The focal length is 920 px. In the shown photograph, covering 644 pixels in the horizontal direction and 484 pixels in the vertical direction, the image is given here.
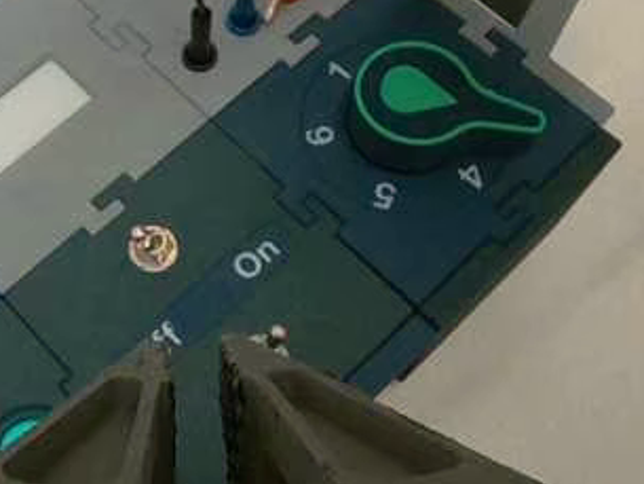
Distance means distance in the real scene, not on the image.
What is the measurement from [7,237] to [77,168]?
1.43 inches

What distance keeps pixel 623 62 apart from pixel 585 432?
180mm

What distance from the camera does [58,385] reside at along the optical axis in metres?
0.296

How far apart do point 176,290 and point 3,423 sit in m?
0.073

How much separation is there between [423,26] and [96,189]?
0.141 m

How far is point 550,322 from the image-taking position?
1.361 ft

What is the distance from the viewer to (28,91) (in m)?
0.332

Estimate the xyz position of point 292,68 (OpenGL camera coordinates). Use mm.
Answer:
(-12, 66, -350)

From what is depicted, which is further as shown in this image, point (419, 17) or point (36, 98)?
point (419, 17)

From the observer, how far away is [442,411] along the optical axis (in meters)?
0.395

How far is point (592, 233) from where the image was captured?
433 millimetres

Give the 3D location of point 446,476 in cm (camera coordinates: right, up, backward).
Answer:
(1.2, -2.3, -9.4)

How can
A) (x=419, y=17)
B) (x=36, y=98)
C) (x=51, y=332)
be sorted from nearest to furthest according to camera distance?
(x=51, y=332) → (x=36, y=98) → (x=419, y=17)

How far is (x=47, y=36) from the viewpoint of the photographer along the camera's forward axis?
1.120 feet

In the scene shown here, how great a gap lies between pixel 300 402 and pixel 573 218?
13.47 inches

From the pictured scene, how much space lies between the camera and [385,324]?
0.319 m

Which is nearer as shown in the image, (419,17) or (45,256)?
(45,256)

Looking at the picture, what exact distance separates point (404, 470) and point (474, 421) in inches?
12.12

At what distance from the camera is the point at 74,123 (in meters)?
0.330

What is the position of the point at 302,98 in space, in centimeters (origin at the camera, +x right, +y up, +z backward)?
(-0.8, 5.4, -34.6)

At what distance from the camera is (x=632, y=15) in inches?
18.90

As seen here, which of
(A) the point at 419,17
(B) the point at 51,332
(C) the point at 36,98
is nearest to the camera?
(B) the point at 51,332

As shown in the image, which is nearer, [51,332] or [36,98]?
[51,332]
